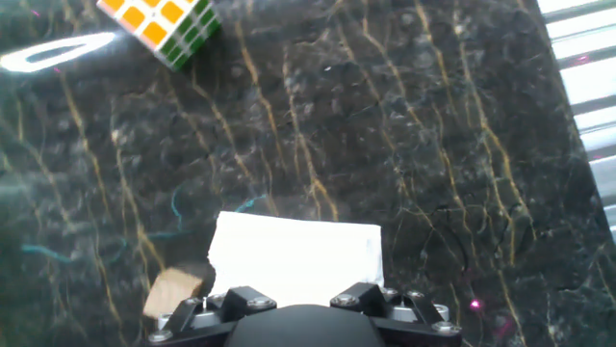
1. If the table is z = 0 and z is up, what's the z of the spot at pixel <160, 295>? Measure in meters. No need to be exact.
0.03 meters.
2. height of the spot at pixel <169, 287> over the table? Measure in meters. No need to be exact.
0.03 meters.
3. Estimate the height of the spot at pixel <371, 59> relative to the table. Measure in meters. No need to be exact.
0.00 meters.
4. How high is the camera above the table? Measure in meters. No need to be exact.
0.35 meters.
